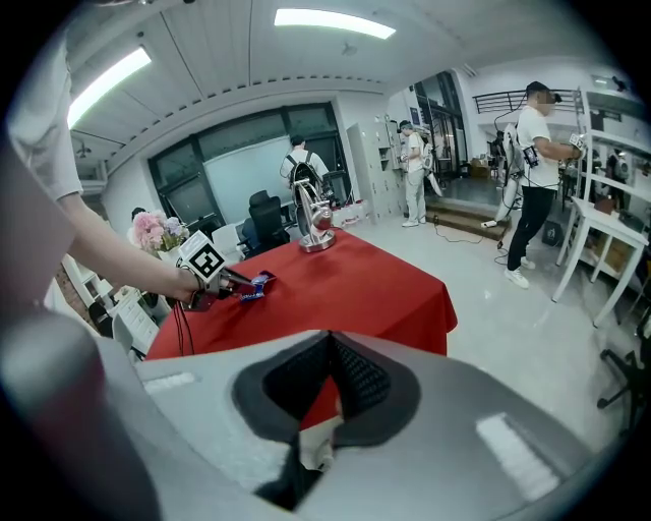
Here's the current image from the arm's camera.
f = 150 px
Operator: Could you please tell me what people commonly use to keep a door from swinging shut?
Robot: A doorstop
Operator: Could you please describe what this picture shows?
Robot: A wide-angle view from a gripper shows a table with a red cloth in a bright workshop-like room, where a person's arm with a marker-covered device reaches over the table and several people stand in the background.
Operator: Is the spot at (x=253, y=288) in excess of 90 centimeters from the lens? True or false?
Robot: false
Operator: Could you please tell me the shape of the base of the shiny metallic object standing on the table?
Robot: Round, like a disc
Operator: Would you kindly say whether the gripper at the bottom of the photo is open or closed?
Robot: The gripper appears to be open, with a gap visible between its dark jaws.
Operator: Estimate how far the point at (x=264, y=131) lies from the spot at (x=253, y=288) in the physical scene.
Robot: 311 centimeters
